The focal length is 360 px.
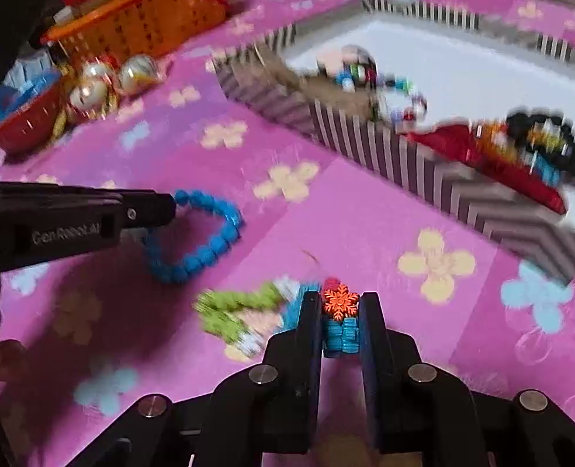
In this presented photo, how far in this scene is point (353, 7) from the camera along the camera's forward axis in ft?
1.183

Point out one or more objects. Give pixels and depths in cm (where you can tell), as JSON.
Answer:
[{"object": "striped box", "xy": [481, 201], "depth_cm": 15.1}, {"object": "red bowl", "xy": [26, 125]}, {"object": "multicoloured bracelet", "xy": [341, 333]}, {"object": "orange basket", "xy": [148, 14], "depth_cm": 44.0}]

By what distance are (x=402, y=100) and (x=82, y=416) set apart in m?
0.304

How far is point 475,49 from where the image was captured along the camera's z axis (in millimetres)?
298

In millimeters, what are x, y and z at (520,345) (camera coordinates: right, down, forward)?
(99, 50, 126)

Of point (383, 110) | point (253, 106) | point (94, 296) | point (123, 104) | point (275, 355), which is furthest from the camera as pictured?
point (123, 104)

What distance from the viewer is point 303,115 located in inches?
9.24

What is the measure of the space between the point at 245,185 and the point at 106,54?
36.8cm

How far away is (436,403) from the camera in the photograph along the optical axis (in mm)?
64

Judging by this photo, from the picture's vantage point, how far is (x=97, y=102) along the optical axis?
15.10 inches

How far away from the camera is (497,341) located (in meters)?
0.131

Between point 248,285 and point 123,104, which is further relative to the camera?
point 123,104

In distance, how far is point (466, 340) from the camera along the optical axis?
137 millimetres

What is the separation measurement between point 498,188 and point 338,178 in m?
0.104

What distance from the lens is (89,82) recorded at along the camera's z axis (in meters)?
0.382

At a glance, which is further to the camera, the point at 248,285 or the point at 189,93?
the point at 189,93

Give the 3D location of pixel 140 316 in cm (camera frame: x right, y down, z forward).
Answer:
(-8.2, 4.6, 18.6)

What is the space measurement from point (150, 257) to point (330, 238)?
10.8cm
